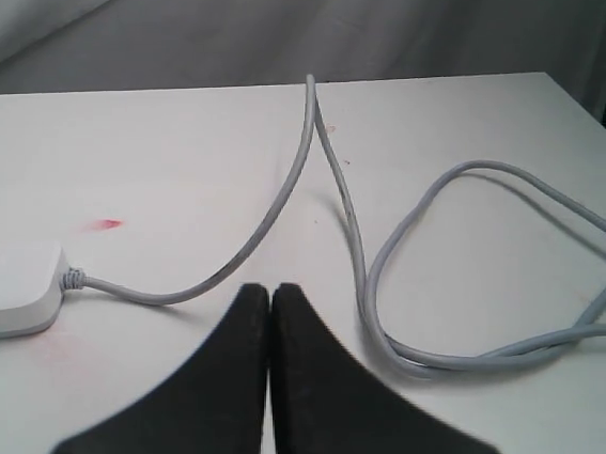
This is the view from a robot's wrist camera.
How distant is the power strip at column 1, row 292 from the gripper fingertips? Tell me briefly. Close to 11.0 in.
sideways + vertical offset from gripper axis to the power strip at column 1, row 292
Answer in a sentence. Move the gripper 6.6 in left and 3.9 in down.
